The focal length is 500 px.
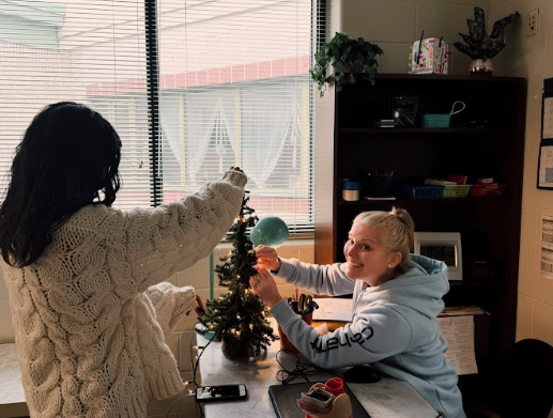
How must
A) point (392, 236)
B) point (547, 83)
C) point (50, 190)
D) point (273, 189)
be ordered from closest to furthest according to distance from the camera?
point (50, 190)
point (392, 236)
point (547, 83)
point (273, 189)

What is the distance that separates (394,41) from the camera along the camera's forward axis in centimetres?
256

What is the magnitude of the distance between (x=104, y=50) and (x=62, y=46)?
197mm

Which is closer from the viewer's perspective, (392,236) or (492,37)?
(392,236)

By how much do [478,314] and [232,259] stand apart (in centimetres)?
143

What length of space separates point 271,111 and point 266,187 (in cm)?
41

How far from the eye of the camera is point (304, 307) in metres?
1.78

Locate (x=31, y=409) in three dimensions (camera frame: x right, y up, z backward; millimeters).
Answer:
(-694, -569, -1420)

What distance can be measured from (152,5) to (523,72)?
1863mm

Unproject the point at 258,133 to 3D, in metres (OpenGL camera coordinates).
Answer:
(-0.10, 0.41, -2.68)

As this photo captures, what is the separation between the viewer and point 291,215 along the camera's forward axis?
9.11 ft

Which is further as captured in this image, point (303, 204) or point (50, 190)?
point (303, 204)

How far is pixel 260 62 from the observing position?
2.65 meters

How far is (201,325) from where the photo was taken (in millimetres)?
2015

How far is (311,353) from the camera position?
5.15 feet

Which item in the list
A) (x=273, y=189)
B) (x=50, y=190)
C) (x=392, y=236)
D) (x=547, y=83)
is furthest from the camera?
(x=273, y=189)

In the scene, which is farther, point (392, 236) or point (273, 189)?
point (273, 189)

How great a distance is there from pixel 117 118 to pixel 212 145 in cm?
50

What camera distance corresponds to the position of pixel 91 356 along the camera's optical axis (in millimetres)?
1330

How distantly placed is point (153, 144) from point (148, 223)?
130cm

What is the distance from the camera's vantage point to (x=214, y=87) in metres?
2.60

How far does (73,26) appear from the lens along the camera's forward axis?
2460 mm

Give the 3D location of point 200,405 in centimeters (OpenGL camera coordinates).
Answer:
(-35, -90, -230)
